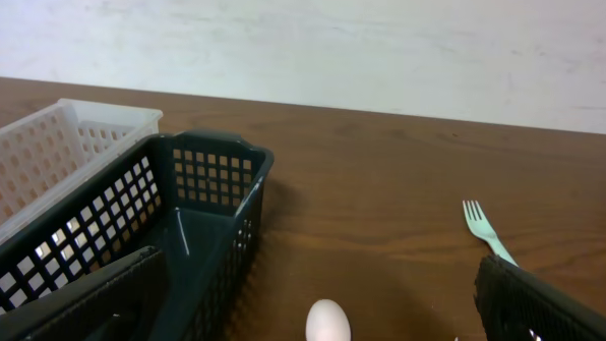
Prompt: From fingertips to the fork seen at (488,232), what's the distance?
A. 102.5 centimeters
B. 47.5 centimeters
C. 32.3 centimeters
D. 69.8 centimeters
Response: C. 32.3 centimeters

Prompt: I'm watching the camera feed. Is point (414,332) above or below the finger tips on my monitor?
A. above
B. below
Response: B. below

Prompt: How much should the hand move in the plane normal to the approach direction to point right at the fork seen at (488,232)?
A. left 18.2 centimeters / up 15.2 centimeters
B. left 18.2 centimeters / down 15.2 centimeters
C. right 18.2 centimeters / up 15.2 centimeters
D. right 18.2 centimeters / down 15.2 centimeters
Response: D. right 18.2 centimeters / down 15.2 centimeters

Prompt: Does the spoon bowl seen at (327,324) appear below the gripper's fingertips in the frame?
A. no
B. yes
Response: B. yes

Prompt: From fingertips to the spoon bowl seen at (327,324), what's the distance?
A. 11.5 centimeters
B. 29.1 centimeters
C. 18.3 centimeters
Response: C. 18.3 centimeters

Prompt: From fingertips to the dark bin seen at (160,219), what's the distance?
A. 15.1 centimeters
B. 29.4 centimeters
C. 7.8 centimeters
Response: B. 29.4 centimeters

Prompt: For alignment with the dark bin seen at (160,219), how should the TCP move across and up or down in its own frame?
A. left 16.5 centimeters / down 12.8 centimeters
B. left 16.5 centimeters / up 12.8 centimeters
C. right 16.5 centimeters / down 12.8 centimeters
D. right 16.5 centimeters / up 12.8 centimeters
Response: A. left 16.5 centimeters / down 12.8 centimeters

